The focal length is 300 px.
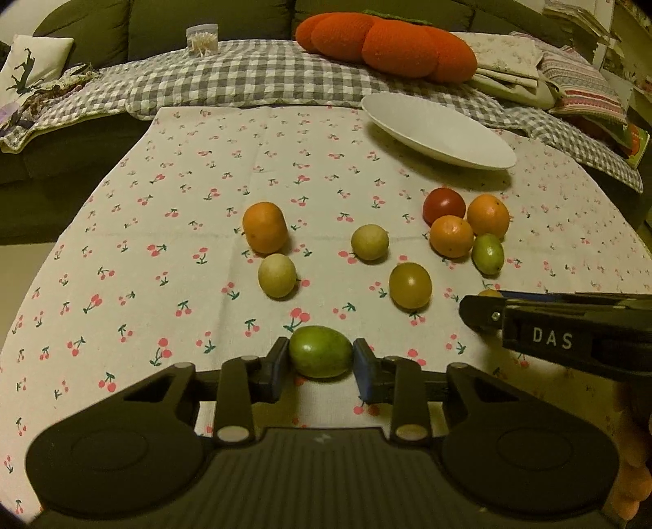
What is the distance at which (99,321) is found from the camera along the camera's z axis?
0.541 feet

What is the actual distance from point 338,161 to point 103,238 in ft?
0.819

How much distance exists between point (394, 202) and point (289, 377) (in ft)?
0.610

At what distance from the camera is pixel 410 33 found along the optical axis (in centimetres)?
37.2

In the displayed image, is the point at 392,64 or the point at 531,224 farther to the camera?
the point at 392,64

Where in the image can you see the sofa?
(162,24)

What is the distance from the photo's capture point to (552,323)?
3.51 inches

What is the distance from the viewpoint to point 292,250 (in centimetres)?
22.2

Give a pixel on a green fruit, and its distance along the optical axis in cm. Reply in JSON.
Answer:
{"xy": [320, 357], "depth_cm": 13.9}

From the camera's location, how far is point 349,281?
0.207 metres

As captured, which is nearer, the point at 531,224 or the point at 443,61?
the point at 531,224

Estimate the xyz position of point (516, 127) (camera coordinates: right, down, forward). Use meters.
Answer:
(0.359, -0.269, 0.427)

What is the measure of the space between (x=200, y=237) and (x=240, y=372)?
16.0 centimetres

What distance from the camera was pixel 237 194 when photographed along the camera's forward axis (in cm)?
26.3

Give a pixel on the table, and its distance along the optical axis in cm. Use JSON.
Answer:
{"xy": [122, 252], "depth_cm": 20.7}

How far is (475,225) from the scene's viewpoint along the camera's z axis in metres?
0.244

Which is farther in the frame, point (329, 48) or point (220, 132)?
point (329, 48)

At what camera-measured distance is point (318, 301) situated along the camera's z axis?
0.638ft

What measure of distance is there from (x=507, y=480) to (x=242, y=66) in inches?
21.49

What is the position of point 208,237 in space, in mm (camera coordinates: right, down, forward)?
(-89, -28, 224)
